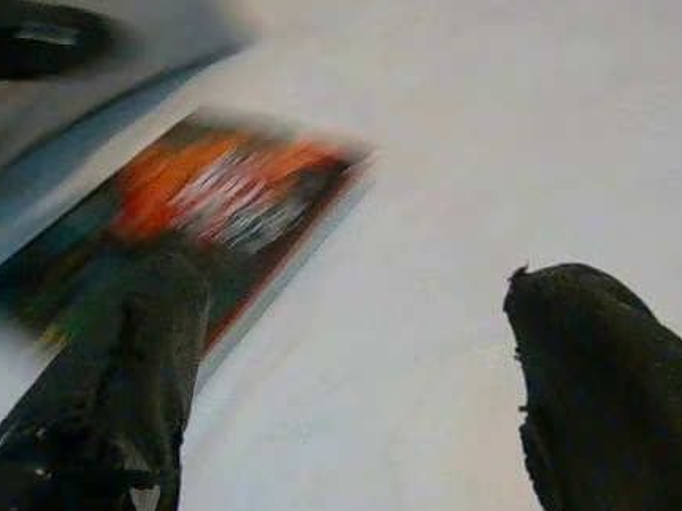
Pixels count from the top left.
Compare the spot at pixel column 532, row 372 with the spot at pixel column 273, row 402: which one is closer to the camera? The spot at pixel column 532, row 372
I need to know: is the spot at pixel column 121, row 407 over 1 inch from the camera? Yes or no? Yes
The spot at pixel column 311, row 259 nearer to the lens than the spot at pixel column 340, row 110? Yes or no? Yes
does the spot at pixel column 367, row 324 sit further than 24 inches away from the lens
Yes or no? No
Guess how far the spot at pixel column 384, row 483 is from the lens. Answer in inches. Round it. 10 inches
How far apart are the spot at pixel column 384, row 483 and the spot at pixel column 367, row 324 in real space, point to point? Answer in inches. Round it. 3 inches
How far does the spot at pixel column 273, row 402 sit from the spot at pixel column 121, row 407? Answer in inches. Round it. 9 inches
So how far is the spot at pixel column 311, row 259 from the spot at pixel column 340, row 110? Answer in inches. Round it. 6 inches
